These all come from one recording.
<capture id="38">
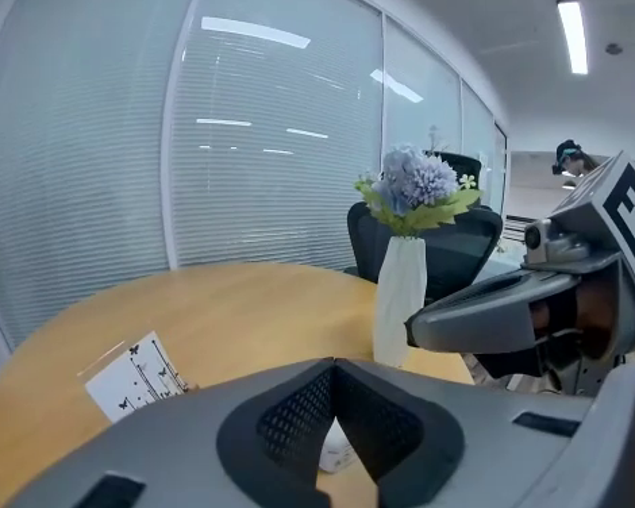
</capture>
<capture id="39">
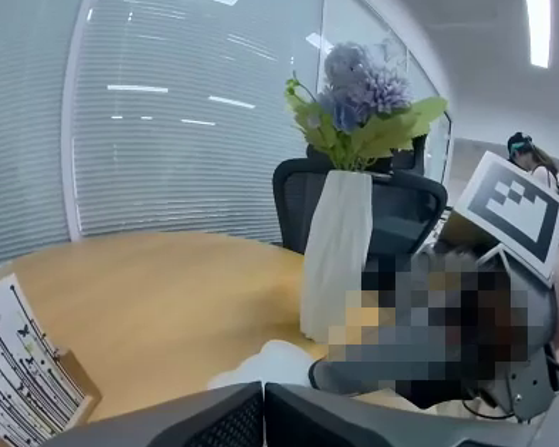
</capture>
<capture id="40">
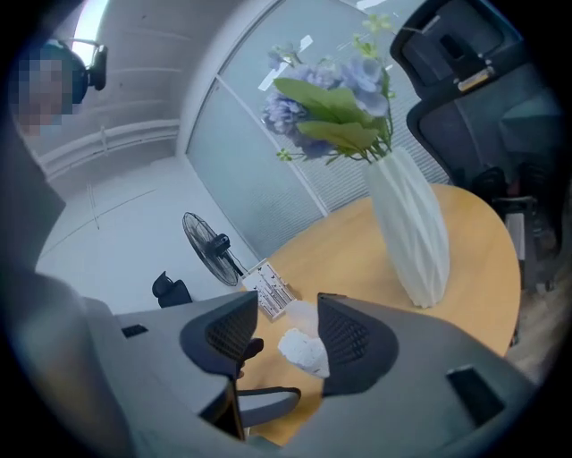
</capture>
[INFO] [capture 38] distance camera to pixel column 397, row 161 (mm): 186
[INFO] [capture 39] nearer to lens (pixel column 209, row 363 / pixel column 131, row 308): pixel column 209, row 363
